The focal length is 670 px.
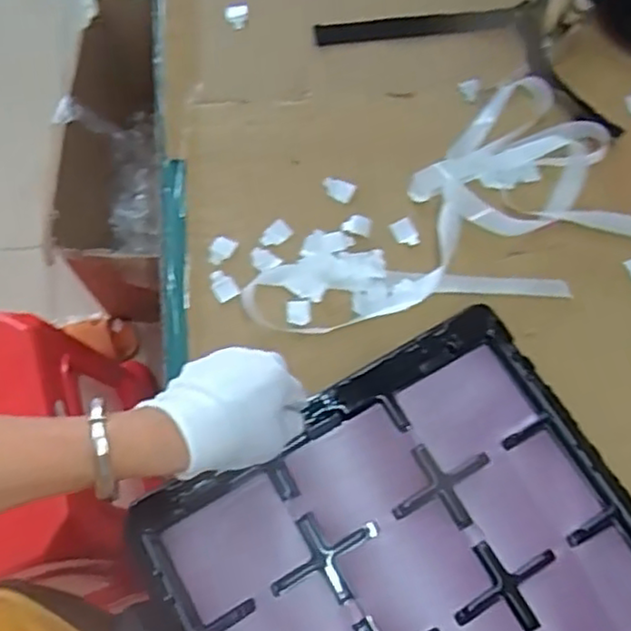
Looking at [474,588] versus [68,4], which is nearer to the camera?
[474,588]

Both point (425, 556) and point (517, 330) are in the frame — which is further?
point (517, 330)

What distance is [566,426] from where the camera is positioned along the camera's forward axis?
0.511 m

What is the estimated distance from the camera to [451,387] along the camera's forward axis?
53.0 cm

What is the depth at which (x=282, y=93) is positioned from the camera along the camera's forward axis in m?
0.626

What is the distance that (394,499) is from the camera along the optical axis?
1.647 feet

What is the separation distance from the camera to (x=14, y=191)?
4.890 feet

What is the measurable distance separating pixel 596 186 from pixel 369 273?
0.743ft

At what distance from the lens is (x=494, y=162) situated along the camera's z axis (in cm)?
57.3

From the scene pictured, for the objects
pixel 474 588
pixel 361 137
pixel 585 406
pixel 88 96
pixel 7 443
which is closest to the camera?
pixel 7 443

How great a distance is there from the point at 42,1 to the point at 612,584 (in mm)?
1905

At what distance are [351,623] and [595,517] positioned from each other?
0.627ft

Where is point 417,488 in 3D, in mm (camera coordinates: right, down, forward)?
(76, 129, 505)

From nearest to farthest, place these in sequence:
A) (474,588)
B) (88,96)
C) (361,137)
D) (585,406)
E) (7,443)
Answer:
(7,443)
(474,588)
(585,406)
(361,137)
(88,96)

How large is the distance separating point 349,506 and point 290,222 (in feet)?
0.791

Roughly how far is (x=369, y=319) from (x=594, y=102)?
0.293m

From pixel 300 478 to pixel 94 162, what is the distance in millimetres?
925

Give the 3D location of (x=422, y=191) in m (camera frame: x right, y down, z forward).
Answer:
(0.090, -0.104, 0.565)

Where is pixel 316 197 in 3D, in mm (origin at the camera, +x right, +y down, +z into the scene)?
(1, -103, 588)

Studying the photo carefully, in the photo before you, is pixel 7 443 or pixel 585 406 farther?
pixel 585 406

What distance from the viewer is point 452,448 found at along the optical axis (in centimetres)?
51.6

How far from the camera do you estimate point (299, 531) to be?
0.496m

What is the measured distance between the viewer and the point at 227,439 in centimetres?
41.3
